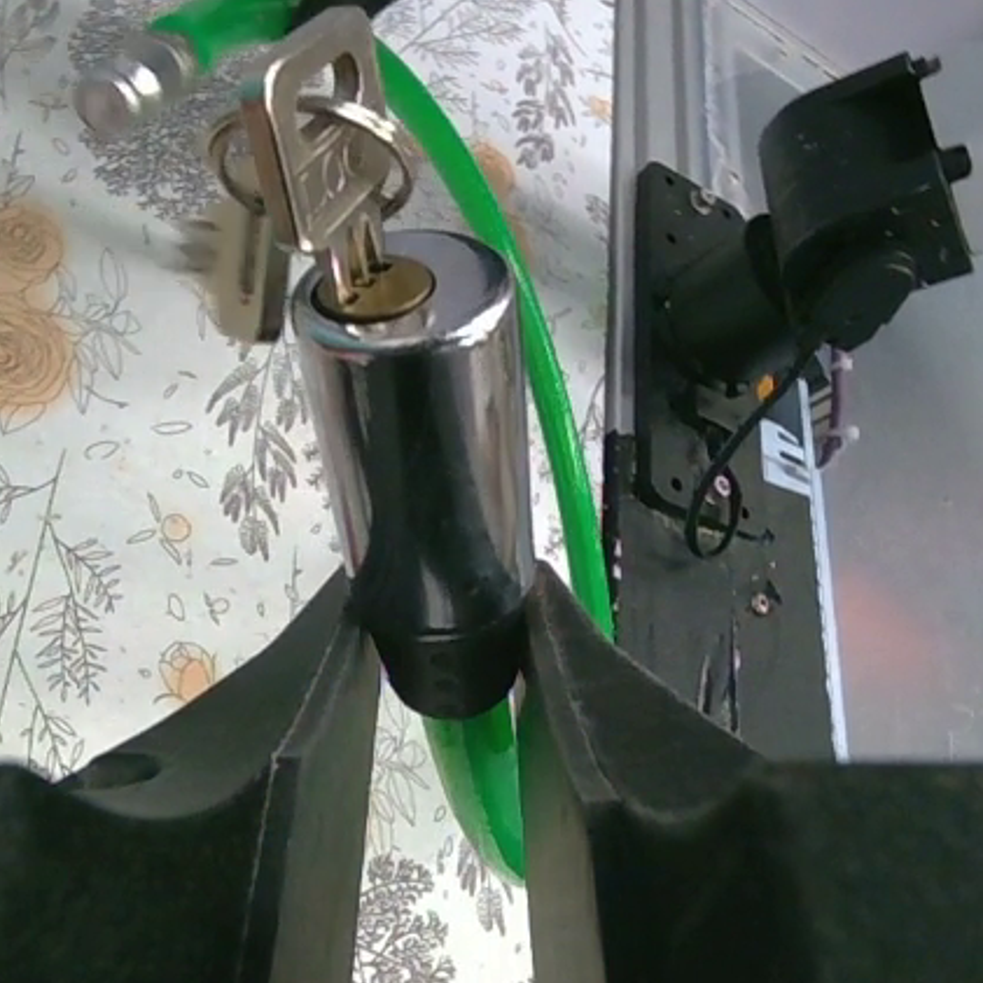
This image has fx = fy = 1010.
In the real world, how wide is the lock cylinder at pixel 414,384?

2.2cm

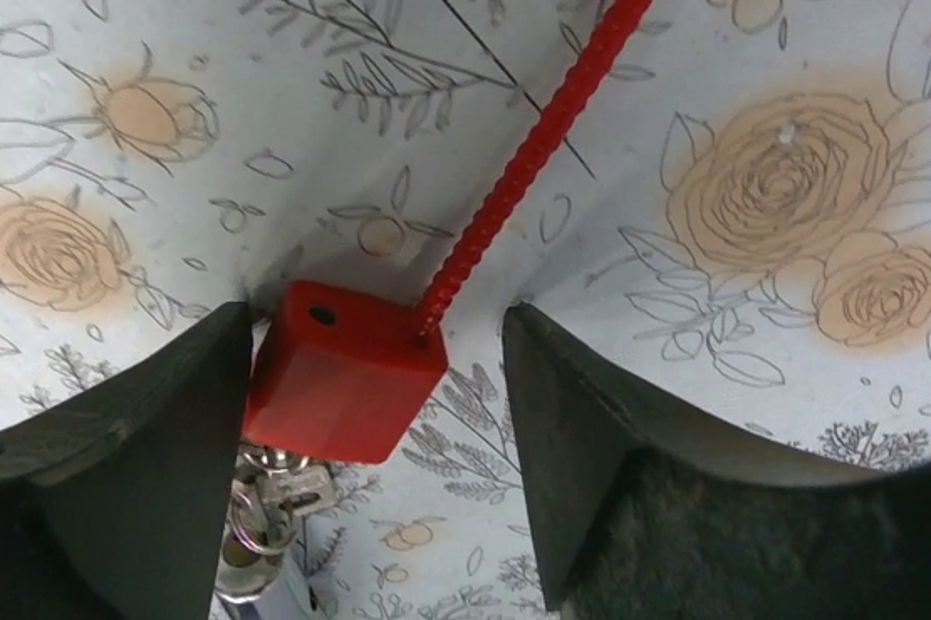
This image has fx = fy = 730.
In the real world, how wide is the padlock at pixel 346,376?

3.4cm

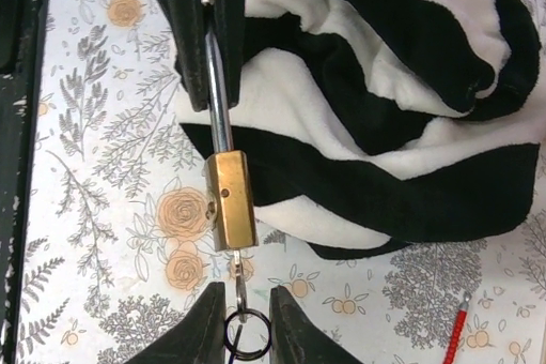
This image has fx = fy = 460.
In the real world, how wide is the brass padlock at pixel 225,164?

1.1cm

